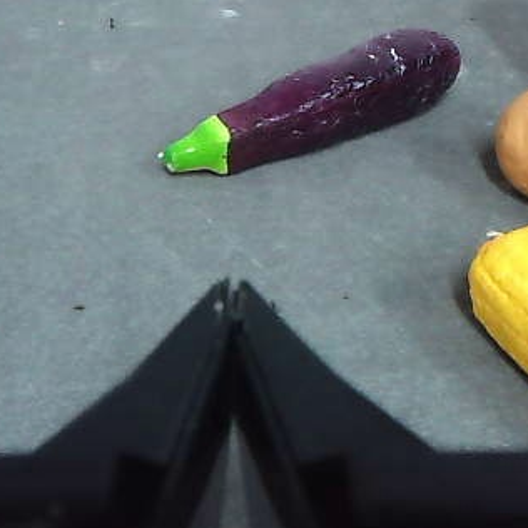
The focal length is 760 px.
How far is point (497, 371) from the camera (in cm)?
26.3
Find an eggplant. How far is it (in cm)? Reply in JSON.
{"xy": [328, 99], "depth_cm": 35.7}
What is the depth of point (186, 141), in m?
0.345
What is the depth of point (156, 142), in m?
0.374
